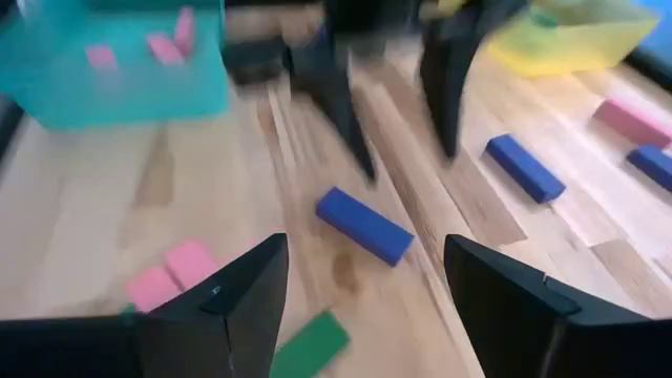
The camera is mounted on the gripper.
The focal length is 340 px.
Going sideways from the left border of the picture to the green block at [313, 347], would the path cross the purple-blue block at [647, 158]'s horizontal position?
No
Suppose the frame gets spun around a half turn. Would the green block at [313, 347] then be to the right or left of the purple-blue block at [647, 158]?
Right
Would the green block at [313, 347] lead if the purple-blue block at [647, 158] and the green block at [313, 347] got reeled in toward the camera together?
Yes
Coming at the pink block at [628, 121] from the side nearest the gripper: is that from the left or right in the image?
Left
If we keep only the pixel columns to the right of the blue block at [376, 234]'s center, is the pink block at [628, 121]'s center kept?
Yes
